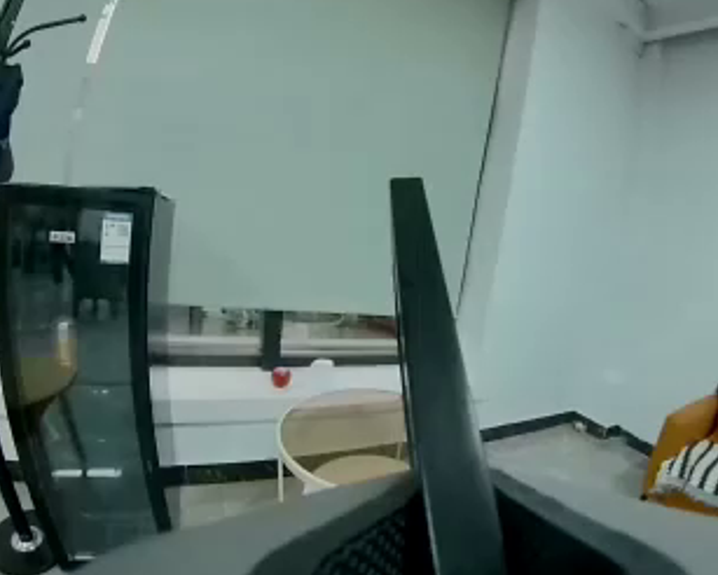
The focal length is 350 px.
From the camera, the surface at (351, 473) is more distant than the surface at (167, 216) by 0.8 ft.
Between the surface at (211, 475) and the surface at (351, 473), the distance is 1.9 ft.
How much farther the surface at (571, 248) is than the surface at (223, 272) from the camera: 1.0 ft.
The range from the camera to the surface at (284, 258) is 4.7 ft.
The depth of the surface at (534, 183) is 5.0 ft.
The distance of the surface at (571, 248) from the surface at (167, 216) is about 5.9 ft.
